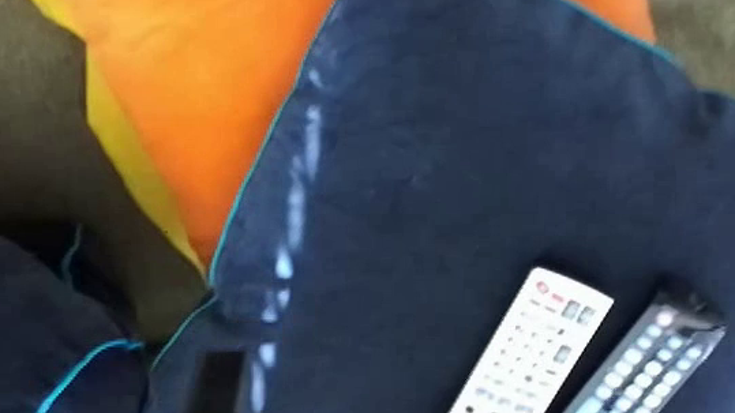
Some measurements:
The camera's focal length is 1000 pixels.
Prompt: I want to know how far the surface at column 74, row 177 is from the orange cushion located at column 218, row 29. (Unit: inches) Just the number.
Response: 10.1

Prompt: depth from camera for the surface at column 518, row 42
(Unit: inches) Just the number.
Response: 22.6

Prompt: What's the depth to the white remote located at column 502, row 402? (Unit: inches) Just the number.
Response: 23.5

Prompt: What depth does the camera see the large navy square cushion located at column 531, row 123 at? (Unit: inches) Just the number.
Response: 22.8

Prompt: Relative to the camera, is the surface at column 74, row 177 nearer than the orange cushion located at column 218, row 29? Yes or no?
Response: No.

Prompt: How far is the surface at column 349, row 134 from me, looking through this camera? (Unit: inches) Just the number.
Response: 22.6

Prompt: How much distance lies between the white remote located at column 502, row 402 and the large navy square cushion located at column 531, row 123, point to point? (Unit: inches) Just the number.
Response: 6.6

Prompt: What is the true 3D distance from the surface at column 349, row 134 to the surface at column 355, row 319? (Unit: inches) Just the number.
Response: 4.3

